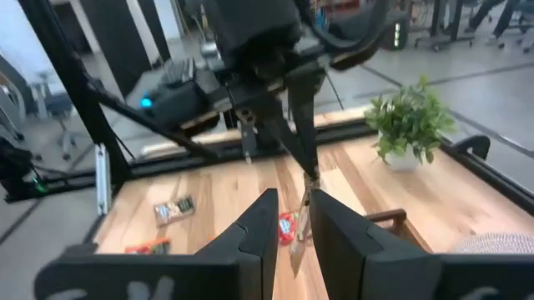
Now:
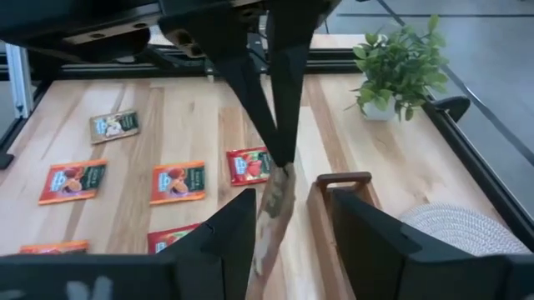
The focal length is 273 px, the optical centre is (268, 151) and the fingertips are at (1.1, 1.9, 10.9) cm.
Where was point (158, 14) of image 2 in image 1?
[230, 103]
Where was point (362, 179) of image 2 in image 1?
[397, 216]
